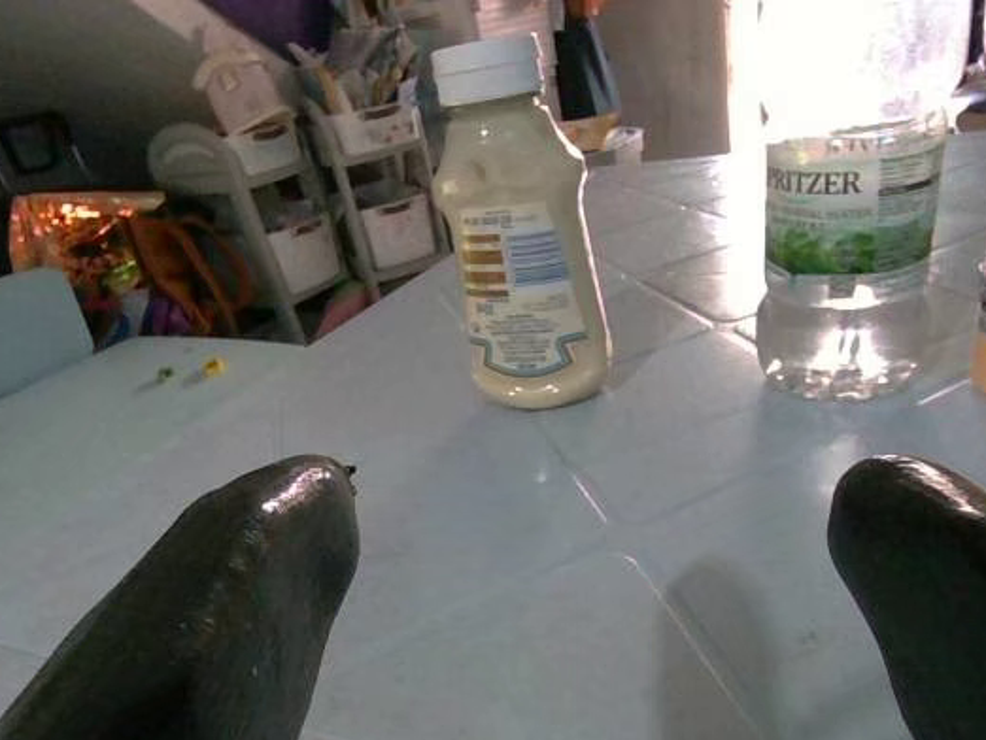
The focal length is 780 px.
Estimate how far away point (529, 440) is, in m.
0.310
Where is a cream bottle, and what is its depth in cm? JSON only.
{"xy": [518, 227], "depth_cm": 28.8}
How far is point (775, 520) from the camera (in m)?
0.241
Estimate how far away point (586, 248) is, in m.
0.306
